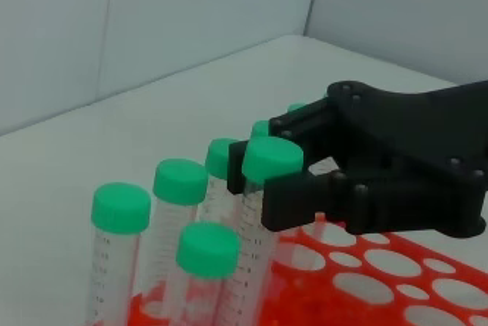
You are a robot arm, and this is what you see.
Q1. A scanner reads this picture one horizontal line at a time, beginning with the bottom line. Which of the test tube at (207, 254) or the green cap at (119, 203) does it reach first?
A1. the test tube

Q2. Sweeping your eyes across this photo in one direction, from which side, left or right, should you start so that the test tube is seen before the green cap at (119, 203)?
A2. right

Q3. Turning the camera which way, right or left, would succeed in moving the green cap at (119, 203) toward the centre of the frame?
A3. left

